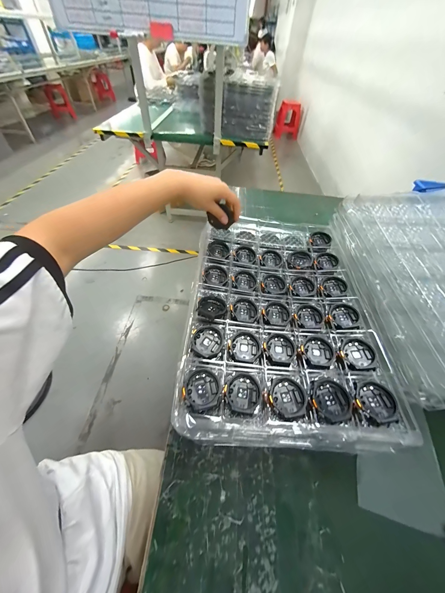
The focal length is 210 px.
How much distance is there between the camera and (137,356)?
3.915 ft

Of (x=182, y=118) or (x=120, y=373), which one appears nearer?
(x=120, y=373)

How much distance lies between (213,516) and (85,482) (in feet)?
0.84

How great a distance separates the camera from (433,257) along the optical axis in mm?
370

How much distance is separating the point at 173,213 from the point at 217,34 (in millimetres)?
1191

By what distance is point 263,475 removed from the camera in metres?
0.31

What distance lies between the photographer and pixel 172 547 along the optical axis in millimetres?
263

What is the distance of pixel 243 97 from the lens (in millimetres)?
1218

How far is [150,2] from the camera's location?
0.93 metres

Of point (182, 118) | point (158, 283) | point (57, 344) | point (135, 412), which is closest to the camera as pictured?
point (57, 344)

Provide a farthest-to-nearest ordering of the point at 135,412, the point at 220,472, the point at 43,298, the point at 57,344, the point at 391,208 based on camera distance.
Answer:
the point at 135,412 → the point at 391,208 → the point at 220,472 → the point at 57,344 → the point at 43,298

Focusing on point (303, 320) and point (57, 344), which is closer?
point (57, 344)

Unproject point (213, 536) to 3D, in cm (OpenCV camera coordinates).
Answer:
(-1.1, 30.9, 27.2)

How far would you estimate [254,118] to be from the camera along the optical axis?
1287mm

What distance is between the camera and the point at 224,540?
0.27 meters

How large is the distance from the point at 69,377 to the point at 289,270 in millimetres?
1231

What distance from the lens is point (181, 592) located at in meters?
0.24

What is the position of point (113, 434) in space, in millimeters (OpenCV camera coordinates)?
(-513, 649, 993)

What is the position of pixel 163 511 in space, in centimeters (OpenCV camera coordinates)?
(-8.0, 28.9, 28.3)

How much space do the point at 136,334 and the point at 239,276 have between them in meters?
1.05

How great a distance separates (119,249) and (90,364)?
0.98 m

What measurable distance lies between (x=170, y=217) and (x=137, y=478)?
1959mm

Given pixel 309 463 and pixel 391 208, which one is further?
pixel 391 208
